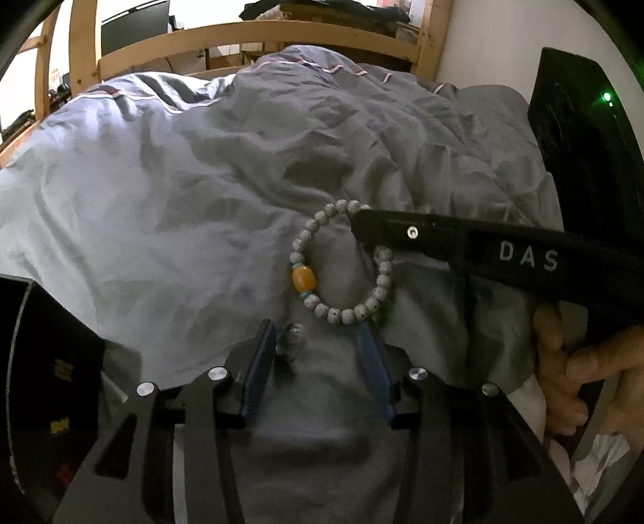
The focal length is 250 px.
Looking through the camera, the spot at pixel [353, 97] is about 0.282 meters away.
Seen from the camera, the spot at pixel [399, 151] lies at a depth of 0.211 meters.
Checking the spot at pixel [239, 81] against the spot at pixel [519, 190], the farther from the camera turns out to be the spot at pixel [239, 81].
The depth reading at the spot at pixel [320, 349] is 0.119 meters.
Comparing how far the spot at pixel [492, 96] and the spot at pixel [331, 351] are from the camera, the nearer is the spot at pixel [331, 351].
